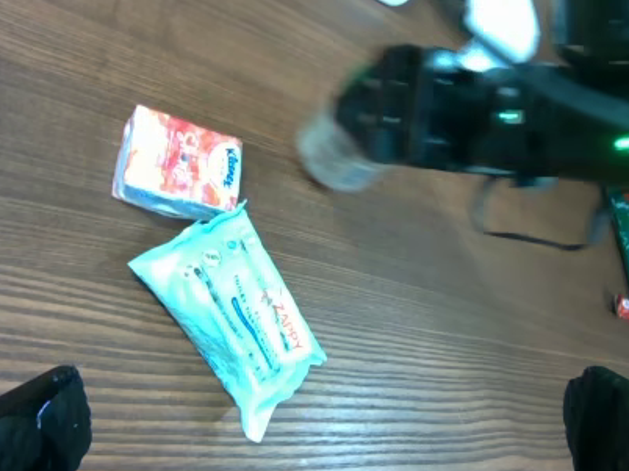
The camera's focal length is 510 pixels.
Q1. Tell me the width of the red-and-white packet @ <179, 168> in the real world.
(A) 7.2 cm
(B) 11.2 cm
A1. A

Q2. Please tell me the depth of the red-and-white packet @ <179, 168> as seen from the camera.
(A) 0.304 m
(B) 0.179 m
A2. A

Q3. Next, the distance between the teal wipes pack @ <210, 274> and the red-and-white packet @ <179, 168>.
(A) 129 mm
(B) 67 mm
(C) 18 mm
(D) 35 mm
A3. B

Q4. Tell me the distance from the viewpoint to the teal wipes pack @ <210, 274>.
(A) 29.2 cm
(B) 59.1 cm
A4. A

